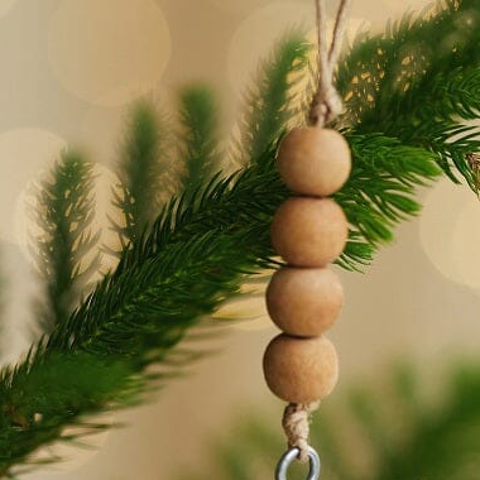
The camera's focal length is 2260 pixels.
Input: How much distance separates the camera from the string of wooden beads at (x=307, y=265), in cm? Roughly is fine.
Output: roughly 32 cm
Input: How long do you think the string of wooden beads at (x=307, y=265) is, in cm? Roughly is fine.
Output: roughly 4 cm
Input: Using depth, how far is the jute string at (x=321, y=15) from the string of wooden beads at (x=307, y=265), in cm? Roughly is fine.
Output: roughly 4 cm
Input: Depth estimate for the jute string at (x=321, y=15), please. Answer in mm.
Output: roughly 327 mm
